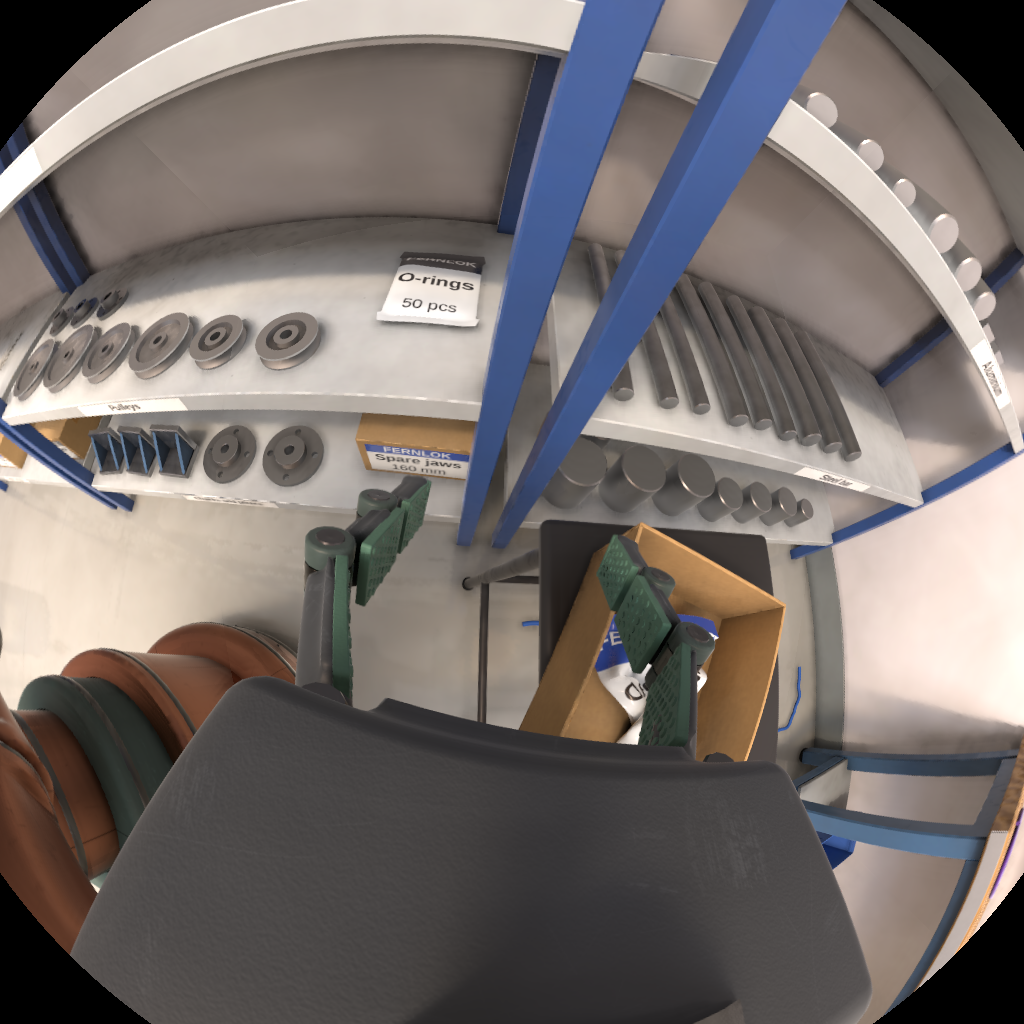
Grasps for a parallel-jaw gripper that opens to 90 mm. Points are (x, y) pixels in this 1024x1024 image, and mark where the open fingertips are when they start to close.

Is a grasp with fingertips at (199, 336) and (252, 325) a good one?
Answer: Yes

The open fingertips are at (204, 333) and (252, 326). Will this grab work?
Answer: Yes

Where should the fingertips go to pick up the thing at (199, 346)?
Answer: [[192, 364], [248, 325]]

